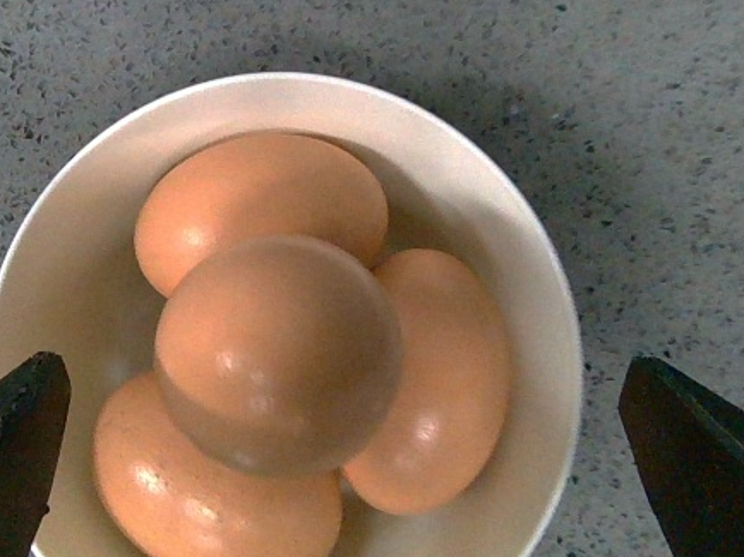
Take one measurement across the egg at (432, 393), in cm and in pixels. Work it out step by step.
Real size ≈ 5.5 cm
Edge pixels: (413, 513), (455, 257)
Size in pixels = √((455 − 413)² + (513 − 257)²) = 259 px
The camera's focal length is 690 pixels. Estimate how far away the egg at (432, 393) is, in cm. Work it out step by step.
Depth = focal length × real size / size in pixels = 690 × 5.5 / 259 = 14.7 cm
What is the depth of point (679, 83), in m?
0.195
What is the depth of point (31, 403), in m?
0.087
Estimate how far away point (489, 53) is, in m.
0.195
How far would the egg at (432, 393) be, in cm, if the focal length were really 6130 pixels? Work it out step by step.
Depth = focal length × real size / size in pixels = 6130 × 5.5 / 259 = 130.2 cm
